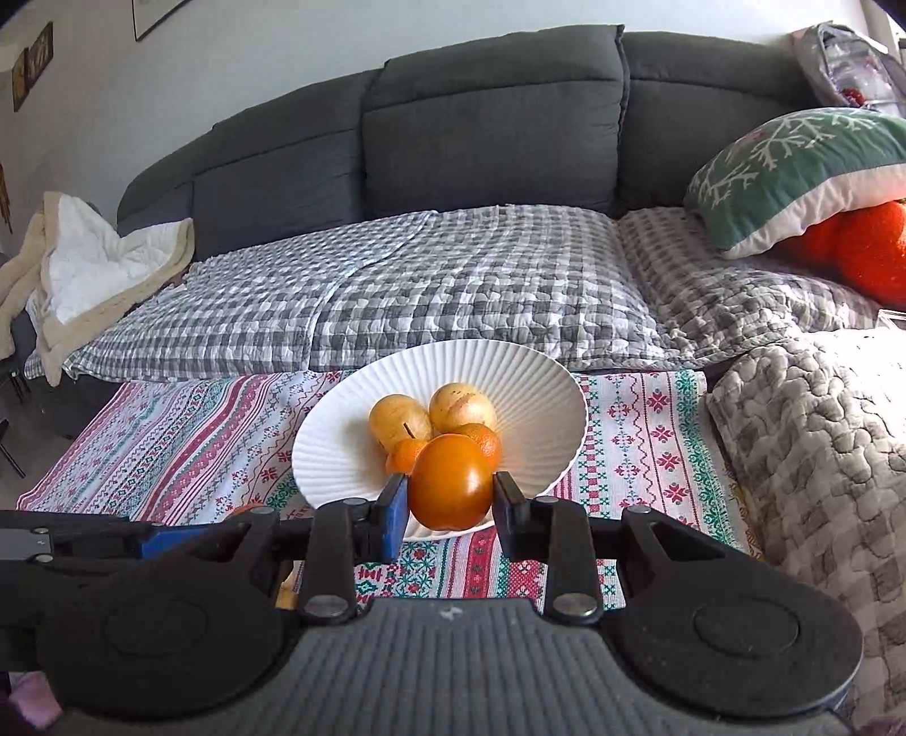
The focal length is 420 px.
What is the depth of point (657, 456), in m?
0.27
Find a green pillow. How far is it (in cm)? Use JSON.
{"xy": [759, 177], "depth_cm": 30.5}
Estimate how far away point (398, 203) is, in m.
0.85
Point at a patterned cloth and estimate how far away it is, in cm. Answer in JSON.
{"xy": [589, 290], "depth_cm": 39.8}
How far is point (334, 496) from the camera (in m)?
0.26
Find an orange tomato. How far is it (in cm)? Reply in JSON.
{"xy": [451, 474], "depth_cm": 13.5}
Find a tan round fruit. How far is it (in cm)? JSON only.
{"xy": [457, 405], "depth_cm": 28.5}
